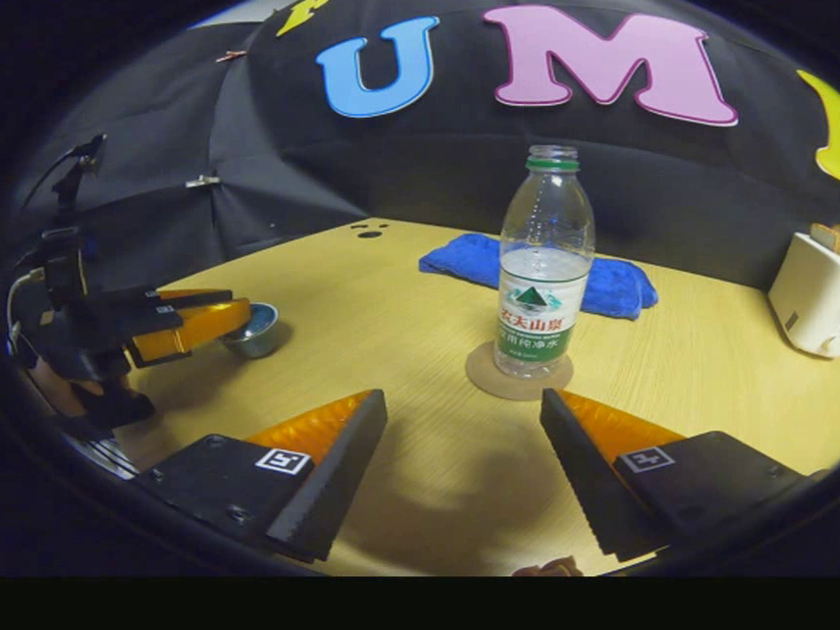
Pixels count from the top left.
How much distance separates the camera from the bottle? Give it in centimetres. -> 18.0
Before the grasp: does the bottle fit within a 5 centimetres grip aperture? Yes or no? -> No
